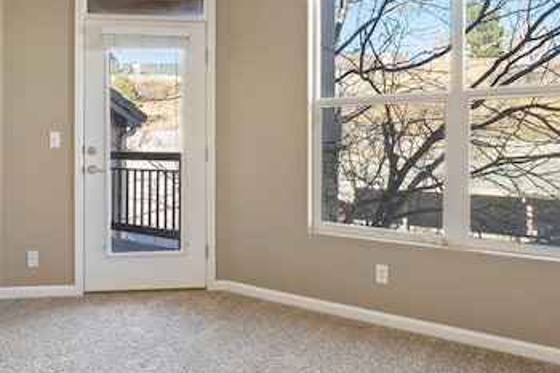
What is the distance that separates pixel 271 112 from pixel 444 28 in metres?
1.19

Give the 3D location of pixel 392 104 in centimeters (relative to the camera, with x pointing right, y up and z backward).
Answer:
(66, 50, -328)

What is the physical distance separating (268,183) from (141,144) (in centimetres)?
94

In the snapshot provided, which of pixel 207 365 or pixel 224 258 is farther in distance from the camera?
pixel 224 258

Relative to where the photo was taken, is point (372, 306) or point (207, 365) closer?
point (207, 365)

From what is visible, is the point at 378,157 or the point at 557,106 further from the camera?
the point at 378,157

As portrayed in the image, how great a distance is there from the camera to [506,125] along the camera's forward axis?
2.96 meters

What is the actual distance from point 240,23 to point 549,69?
1924 millimetres

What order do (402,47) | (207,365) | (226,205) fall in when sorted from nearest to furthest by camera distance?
(207,365), (402,47), (226,205)

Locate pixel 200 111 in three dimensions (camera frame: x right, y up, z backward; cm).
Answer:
(-58, 55, -375)

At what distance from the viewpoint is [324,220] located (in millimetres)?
3560

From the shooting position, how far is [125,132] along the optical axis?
11.9 feet

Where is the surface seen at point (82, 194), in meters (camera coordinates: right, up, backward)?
(-1.39, -0.06, -3.56)

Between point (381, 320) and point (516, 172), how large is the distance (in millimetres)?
1130

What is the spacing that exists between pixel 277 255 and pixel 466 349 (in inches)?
50.0

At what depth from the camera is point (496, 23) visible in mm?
2960

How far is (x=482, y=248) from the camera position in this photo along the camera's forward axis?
3.03 metres

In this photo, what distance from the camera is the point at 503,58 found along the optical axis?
2.95 metres

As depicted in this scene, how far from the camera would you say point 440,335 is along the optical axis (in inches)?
123

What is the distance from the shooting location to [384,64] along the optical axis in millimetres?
3307

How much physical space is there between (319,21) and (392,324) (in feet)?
6.38

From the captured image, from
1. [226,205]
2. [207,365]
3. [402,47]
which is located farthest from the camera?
[226,205]

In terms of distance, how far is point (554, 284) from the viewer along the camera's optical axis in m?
2.83
